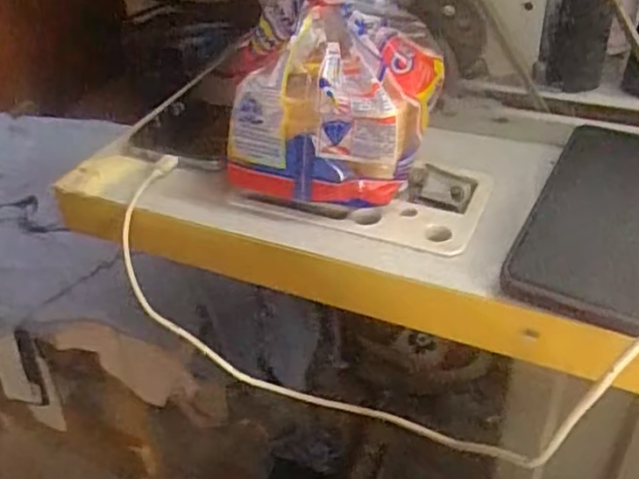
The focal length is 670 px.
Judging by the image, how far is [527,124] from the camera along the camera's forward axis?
471 mm

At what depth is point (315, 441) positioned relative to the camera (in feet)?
3.760

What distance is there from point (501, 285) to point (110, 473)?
93.9 centimetres

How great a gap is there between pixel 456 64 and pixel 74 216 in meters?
0.297

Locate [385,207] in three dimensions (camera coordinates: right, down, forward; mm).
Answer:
(39, -20, 397)

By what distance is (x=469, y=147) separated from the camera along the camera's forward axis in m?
0.444

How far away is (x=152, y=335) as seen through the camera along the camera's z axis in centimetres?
83.1

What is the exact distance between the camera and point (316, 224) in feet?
1.304

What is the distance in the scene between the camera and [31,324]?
2.422 ft

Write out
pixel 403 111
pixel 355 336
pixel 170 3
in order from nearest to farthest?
pixel 403 111
pixel 170 3
pixel 355 336

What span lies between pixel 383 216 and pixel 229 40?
23.10 inches

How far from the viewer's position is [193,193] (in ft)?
1.410

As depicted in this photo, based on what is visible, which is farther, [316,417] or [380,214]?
[316,417]

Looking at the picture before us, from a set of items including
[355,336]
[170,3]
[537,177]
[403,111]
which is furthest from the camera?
[355,336]

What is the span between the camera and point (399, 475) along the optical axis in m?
1.095

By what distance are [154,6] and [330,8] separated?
0.604m

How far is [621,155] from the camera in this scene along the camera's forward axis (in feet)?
1.328

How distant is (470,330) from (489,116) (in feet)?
0.615

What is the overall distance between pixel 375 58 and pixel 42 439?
96.8 cm

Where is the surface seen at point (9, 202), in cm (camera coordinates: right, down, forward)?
(-36.1, -4.4, 78.6)

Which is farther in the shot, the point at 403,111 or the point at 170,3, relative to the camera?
the point at 170,3

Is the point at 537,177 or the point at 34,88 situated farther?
the point at 34,88

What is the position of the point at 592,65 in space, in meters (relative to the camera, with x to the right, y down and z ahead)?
(0.214, -0.137, 0.518)
